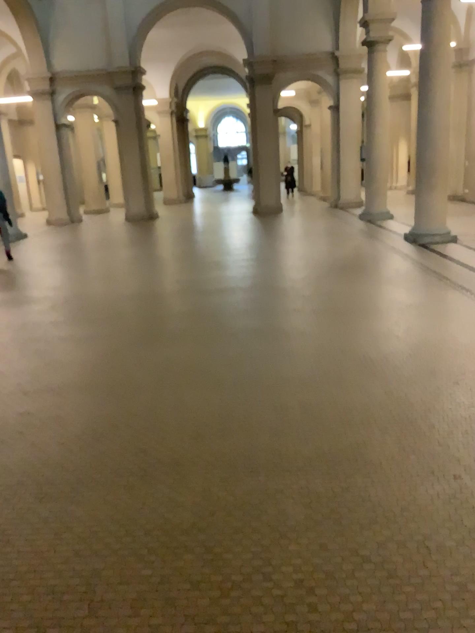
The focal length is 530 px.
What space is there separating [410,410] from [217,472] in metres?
1.31

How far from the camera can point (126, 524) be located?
237 cm

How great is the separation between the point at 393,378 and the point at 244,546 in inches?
78.4

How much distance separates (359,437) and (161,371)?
5.70ft

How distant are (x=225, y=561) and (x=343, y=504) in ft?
2.07

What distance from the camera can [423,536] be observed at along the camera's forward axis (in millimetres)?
2197

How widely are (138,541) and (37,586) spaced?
0.42 m

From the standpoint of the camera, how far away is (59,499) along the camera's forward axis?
102 inches

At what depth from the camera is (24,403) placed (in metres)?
3.72

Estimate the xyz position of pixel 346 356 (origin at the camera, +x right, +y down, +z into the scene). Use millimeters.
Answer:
(879, 372, 4250)

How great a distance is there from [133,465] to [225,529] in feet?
2.51

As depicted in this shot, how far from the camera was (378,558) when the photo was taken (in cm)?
208

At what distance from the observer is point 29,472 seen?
9.37 ft

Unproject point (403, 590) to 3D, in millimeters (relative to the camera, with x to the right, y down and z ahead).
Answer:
(605, 1021, 1928)

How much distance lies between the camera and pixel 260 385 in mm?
3797

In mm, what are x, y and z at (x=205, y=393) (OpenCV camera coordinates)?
(-218, 586, 3723)

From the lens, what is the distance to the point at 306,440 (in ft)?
9.91

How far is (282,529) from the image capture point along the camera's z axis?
2.28m
